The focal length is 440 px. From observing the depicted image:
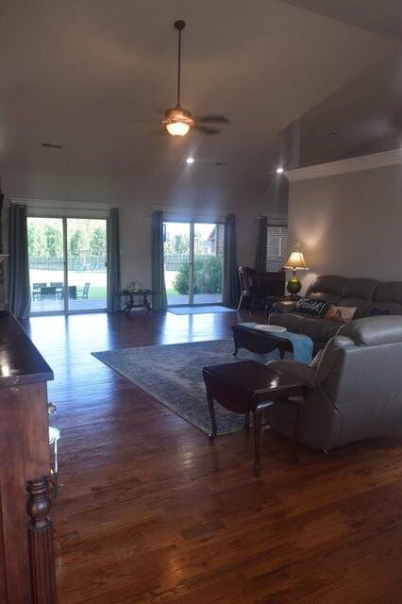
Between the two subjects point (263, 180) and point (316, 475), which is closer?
point (316, 475)

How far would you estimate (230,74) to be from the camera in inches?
229

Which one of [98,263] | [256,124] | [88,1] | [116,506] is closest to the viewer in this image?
[116,506]

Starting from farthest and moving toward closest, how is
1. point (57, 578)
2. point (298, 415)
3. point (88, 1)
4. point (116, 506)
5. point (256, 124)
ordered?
point (256, 124) > point (88, 1) > point (298, 415) > point (116, 506) > point (57, 578)

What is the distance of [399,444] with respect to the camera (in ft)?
10.6

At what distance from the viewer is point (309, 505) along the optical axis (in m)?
2.48

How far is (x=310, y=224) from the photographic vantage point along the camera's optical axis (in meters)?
7.52

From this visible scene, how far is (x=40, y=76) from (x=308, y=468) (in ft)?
17.2

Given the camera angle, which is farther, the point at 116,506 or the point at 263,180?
the point at 263,180

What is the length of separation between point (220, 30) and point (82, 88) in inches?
74.8

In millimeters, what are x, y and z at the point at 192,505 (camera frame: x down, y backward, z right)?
(1140, -2484, -50)

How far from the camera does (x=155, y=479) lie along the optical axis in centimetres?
275

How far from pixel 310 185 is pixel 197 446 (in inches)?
219

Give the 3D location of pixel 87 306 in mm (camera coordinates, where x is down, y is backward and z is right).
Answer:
(89, -9297, -2385)

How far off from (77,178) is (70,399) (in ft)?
17.8

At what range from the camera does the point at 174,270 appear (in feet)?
33.3

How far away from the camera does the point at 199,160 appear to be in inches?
328

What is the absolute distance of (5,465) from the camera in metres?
1.47

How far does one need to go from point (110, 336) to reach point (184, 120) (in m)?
3.52

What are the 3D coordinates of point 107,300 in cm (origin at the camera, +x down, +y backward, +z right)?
(-3, -934, -198)

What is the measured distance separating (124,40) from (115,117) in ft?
5.11

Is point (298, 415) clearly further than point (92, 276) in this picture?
No

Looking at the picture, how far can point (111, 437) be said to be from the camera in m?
3.34
